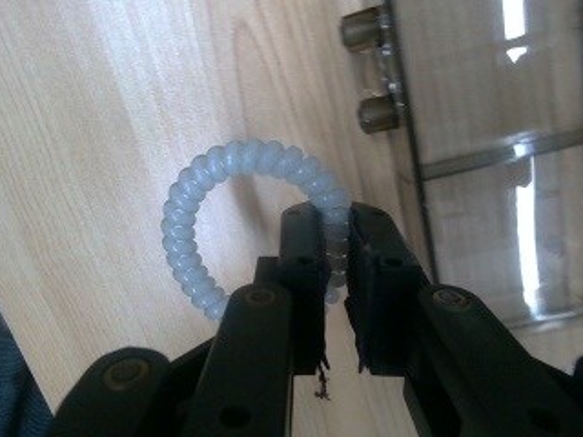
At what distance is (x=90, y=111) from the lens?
0.138 meters

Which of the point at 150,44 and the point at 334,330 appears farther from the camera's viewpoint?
the point at 334,330

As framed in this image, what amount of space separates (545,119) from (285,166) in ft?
0.336

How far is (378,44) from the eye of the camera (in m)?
0.116

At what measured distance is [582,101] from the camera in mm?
134

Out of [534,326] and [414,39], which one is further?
[534,326]

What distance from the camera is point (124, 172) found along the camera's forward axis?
0.143m

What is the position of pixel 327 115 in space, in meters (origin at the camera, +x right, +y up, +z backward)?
(0.012, 0.036, -0.137)

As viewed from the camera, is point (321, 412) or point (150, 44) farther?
point (321, 412)

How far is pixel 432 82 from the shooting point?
0.134 metres

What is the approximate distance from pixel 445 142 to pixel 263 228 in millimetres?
72

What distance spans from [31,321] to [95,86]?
0.099 metres

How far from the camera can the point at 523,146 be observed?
0.456ft

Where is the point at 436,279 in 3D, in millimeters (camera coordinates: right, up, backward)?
(56, -24, -153)

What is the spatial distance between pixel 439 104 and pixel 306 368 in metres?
0.101

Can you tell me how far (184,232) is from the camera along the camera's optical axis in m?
0.096

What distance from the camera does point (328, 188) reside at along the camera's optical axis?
0.096 meters

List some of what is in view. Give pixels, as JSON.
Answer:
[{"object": "pale spiral hair tie", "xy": [208, 195]}]
